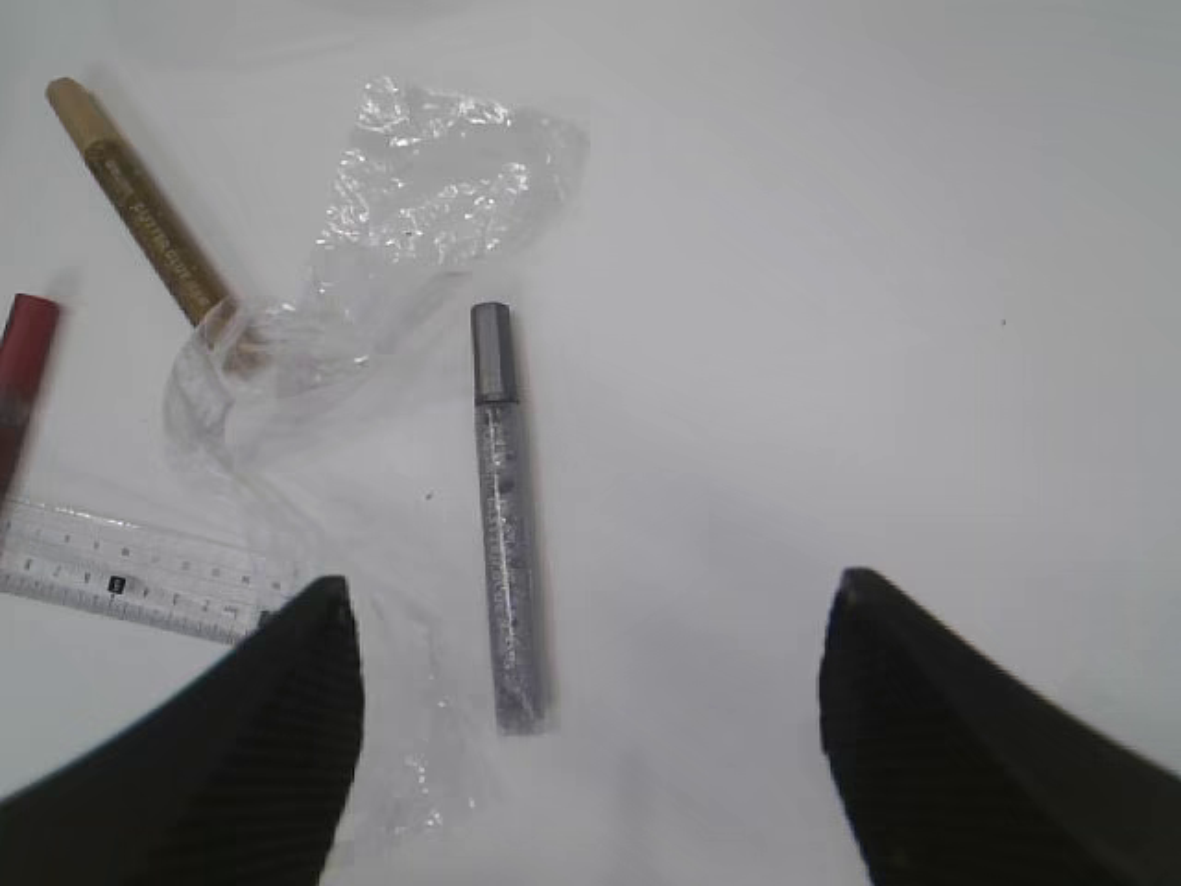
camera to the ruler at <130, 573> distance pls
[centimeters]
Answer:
29.0
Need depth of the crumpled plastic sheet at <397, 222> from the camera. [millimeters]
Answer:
304
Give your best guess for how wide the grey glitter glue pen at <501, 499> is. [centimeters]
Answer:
1.6
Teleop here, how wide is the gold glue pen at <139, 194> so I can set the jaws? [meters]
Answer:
0.016
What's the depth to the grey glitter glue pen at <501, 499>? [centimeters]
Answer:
27.0
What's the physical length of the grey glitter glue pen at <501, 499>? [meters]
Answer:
0.128
